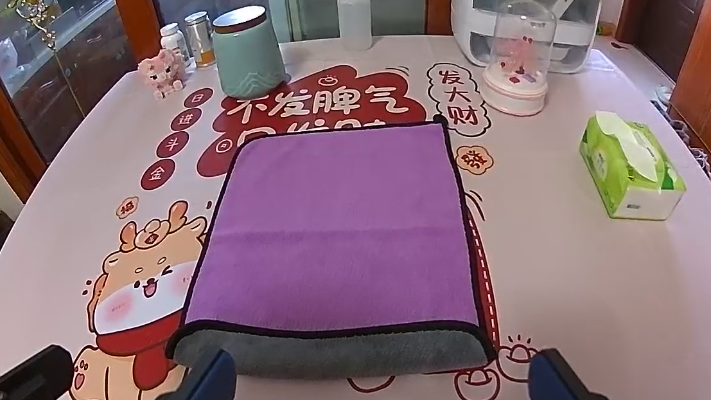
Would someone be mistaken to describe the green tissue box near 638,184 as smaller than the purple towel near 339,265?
no
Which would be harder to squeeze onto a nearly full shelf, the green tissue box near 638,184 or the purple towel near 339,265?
the purple towel
